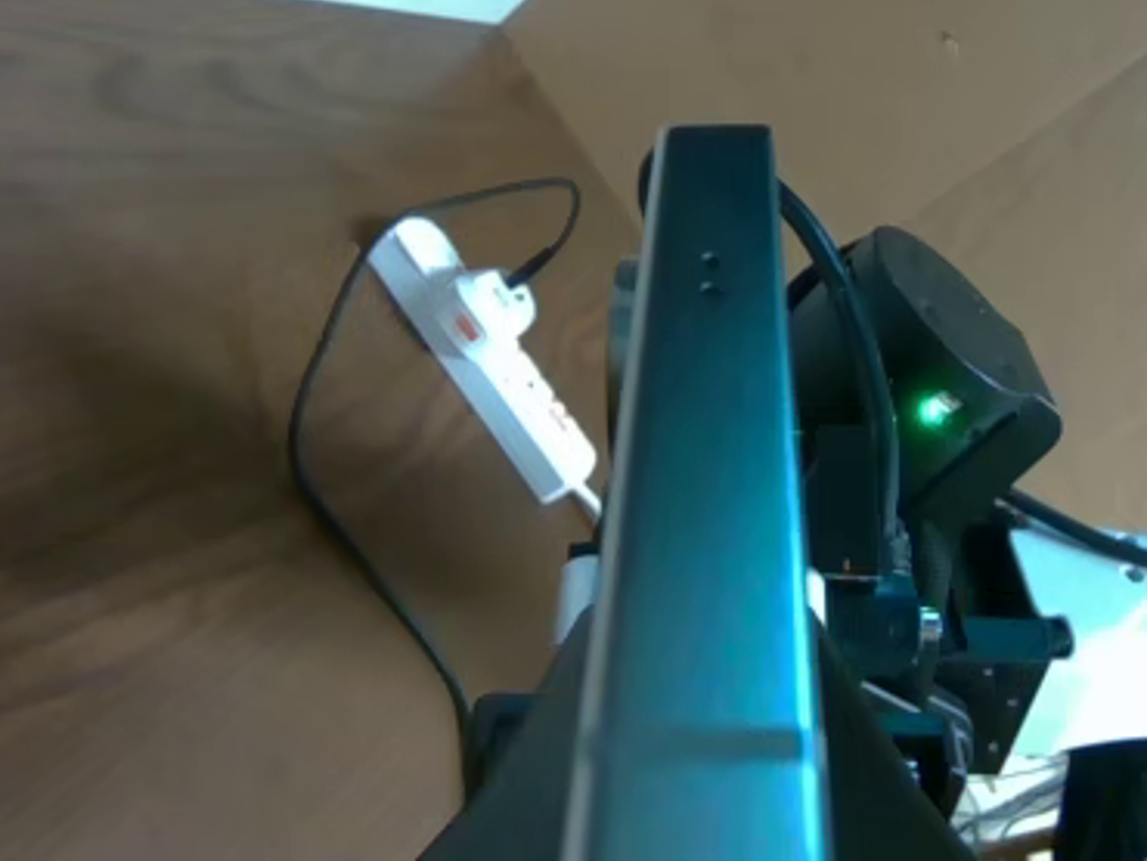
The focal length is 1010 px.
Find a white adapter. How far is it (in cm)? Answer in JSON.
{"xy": [466, 308], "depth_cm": 63.1}
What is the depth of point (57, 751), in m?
0.34
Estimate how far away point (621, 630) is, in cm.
7.0
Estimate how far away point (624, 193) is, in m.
1.09
